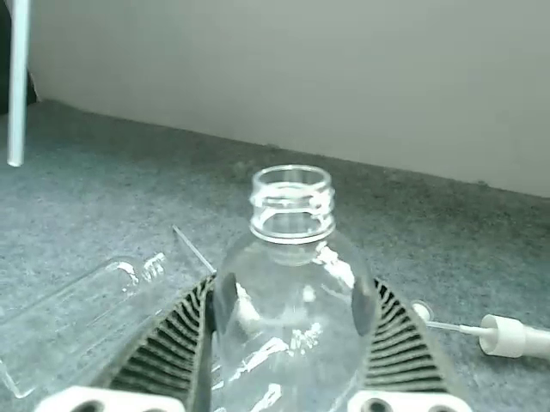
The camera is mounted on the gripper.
### Which is nearer to the camera, would you say: pixel column 455, row 231 or pixel column 351, row 186?
(1) pixel column 351, row 186
(2) pixel column 455, row 231
2

### How far back from the lens is pixel column 163, row 21?
(1) 0.80 m
(2) 0.50 m
2

### Would you say pixel column 478, row 150 sits under 0.22 m away from the camera?
(1) No
(2) Yes
1

### Between pixel column 351, row 186 and pixel column 216, row 33, how far is it?
(1) 0.25 m
(2) 0.13 m
1

### What's the 3D distance pixel column 209, row 58 to pixel column 478, row 150?
(1) 0.34 m
(2) 0.62 m
1

